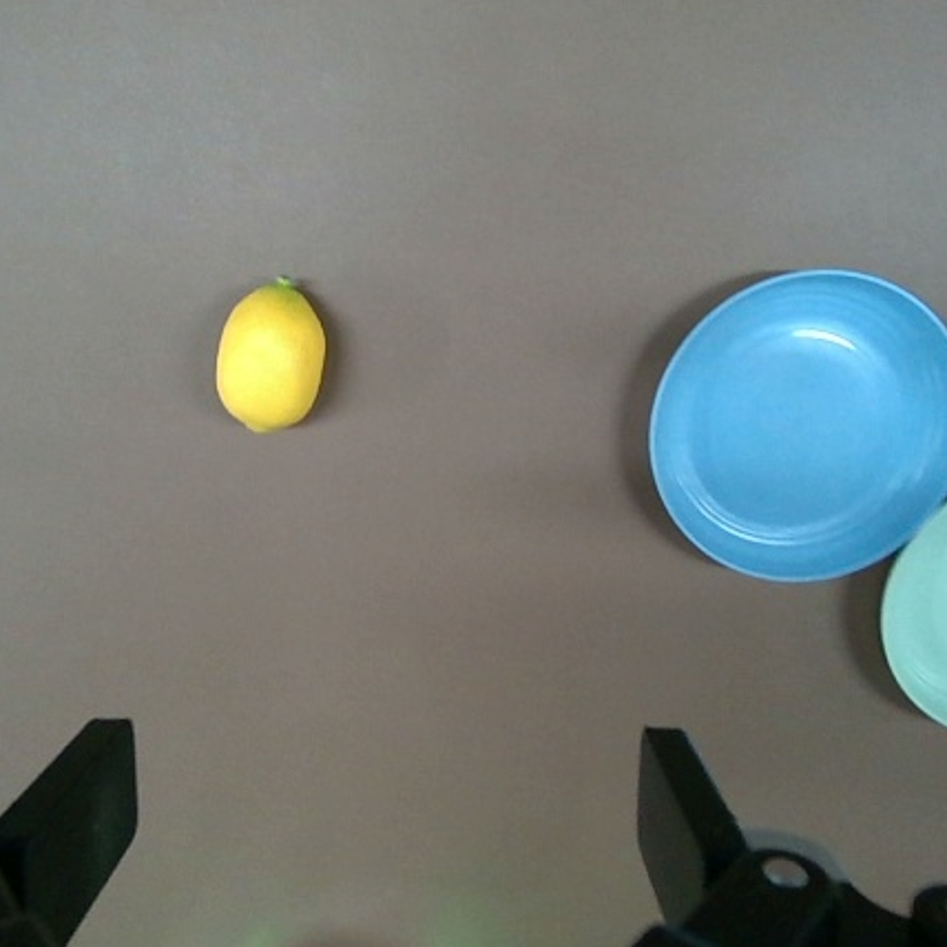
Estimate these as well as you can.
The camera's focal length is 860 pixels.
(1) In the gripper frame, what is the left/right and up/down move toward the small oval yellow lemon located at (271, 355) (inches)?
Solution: Left 3.5 inches; up 3.3 inches.
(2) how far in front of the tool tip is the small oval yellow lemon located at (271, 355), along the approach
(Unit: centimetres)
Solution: About 33.1 centimetres.
